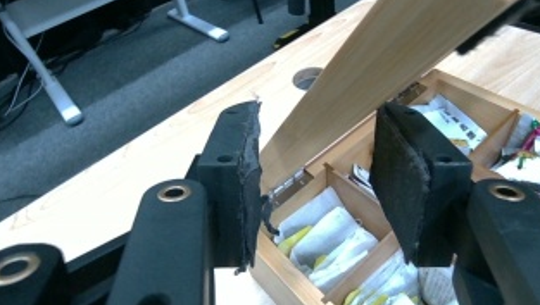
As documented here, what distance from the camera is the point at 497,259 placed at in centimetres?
5.9

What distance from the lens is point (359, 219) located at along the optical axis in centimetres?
26.3

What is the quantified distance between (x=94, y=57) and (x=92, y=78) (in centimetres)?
20.0

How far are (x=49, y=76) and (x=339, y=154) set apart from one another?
184.0 centimetres

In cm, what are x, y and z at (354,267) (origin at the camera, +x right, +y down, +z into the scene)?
(4.9, 6.7, 21.7)

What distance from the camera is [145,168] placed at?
405 mm

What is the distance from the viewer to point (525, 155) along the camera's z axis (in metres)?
0.27

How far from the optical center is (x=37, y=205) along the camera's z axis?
1.280 feet

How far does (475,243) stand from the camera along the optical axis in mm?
72

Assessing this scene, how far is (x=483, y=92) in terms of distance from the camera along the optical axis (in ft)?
0.97

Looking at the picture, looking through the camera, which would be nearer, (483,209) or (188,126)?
(483,209)

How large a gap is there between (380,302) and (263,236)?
8.0cm

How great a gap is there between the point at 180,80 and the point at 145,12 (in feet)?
2.50

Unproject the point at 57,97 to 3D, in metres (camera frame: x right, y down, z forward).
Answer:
(-0.932, -0.244, 1.691)

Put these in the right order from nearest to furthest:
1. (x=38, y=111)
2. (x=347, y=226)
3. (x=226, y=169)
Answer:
(x=226, y=169) < (x=347, y=226) < (x=38, y=111)

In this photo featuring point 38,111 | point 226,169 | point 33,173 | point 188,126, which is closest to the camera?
point 226,169

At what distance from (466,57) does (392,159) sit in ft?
1.41

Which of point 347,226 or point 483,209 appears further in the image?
point 347,226

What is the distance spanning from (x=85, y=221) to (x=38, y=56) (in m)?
1.84

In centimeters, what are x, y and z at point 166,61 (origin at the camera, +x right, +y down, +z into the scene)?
(-49.9, -44.4, 183.3)

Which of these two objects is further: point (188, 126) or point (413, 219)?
point (188, 126)

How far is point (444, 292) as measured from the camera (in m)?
0.22

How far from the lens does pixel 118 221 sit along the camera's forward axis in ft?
1.18
